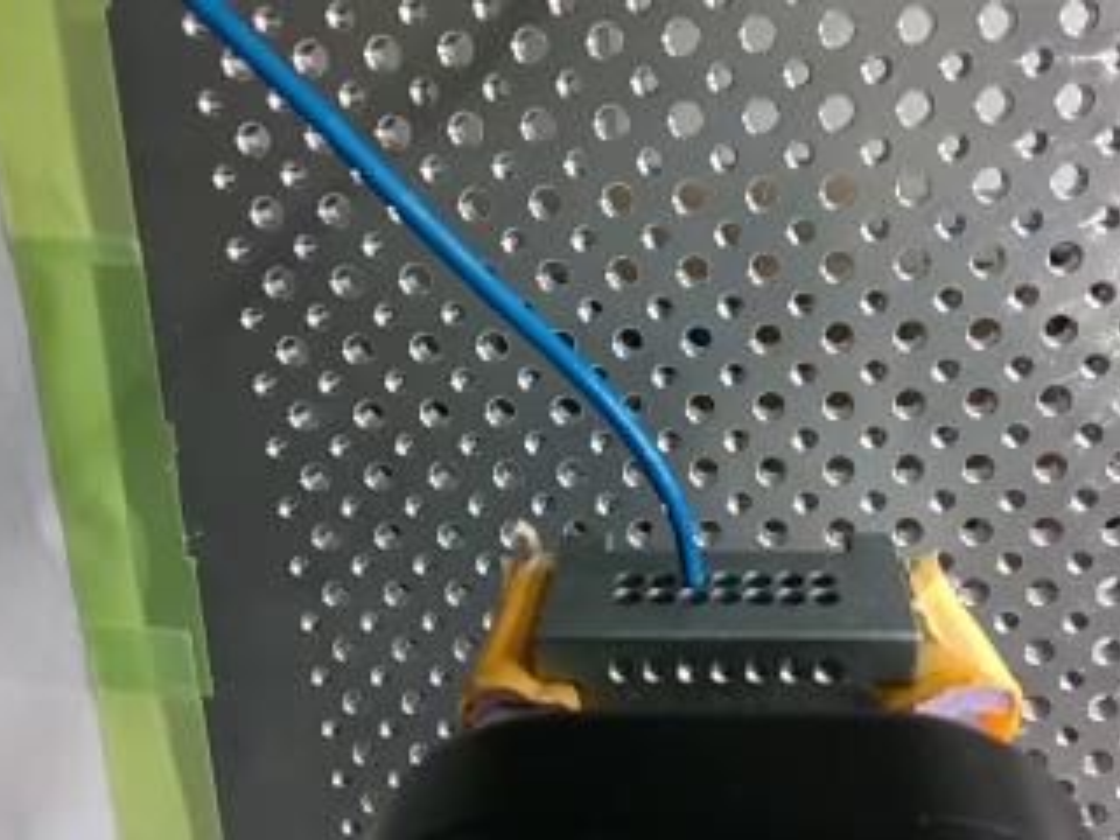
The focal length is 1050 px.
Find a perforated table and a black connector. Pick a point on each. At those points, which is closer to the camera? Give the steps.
Perforated table: pixel (1097, 264), depth ≈ 28.5 cm
Black connector: pixel (729, 607), depth ≈ 11.7 cm
Comparison: 11.7 < 28.5
Answer: black connector
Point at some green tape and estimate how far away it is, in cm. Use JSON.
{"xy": [61, 264], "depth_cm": 30.9}
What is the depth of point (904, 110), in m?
0.277
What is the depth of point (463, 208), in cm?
29.4
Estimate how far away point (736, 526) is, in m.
0.320
